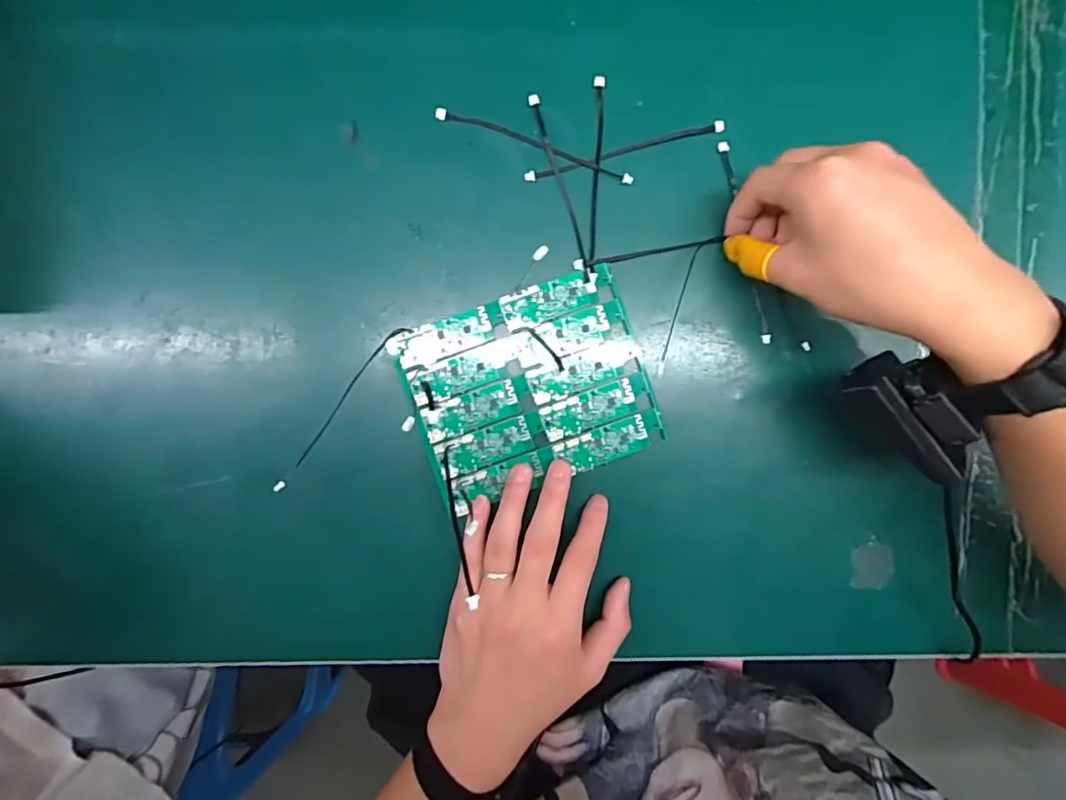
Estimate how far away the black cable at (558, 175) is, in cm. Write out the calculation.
Opposite edges: (531, 94), (586, 267)
Physical size ≈ 11.4 cm
Size in pixels = √((586 − 531)² + (267 − 94)²) = 182 px
Focal length ≈ 540 px
Distance from the camera = focal length × physical size ÷ size in pixels = 540 × 11.4 ÷ 182 = 33.8 cm
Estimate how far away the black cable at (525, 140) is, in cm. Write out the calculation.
Opposite edges: (443, 107), (625, 185)
Physical size ≈ 12.5 cm
Size in pixels = √((625 − 443)² + (185 − 107)²) = 198 px
Distance from the camera = focal length × physical size ÷ size in pixels = 540 × 12.5 ÷ 198 = 34.1 cm
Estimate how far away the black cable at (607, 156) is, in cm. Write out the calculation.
Opposite edges: (526, 181), (726, 127)
Physical size ≈ 13.1 cm
Size in pixels = √((726 − 526)² + (181 − 127)²) = 207 px
Distance from the camera = focal length × physical size ÷ size in pixels = 540 × 13.1 ÷ 207 = 34.2 cm
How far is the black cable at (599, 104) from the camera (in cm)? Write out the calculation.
Opposite edges: (600, 75), (593, 270)
Physical size ≈ 12.3 cm
Size in pixels = √((600 − 593)² + (270 − 75)²) = 195 px
Distance from the camera = focal length × physical size ÷ size in pixels = 540 × 12.3 ÷ 195 = 34.1 cm
